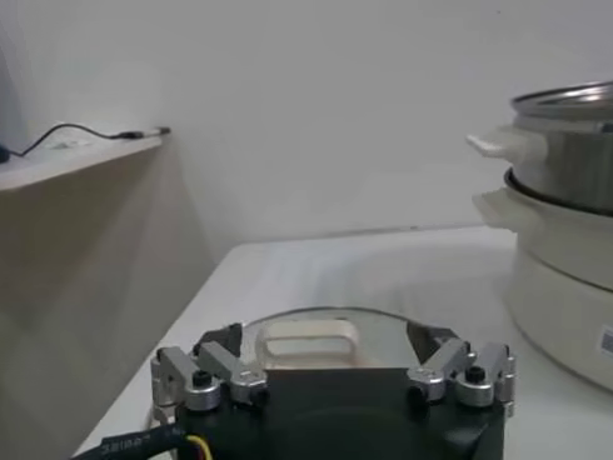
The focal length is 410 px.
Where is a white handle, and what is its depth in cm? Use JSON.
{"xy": [504, 213], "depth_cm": 35.1}
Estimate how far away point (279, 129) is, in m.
0.682
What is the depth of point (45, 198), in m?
0.775
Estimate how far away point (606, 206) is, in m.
0.276
